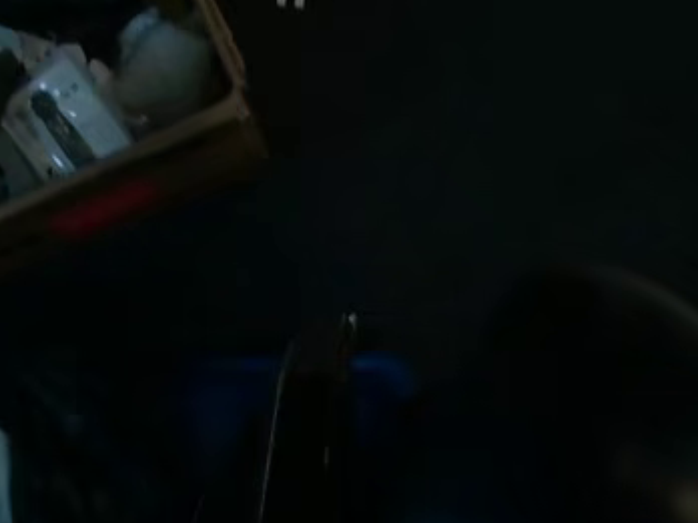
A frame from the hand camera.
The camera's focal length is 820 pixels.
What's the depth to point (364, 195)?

86.6 cm

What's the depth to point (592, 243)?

84.9 cm

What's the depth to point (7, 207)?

68.1 cm

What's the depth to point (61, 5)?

83.6 cm

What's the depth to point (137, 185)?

75.4 cm

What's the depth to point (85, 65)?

77.6 cm

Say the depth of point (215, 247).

85.5 cm

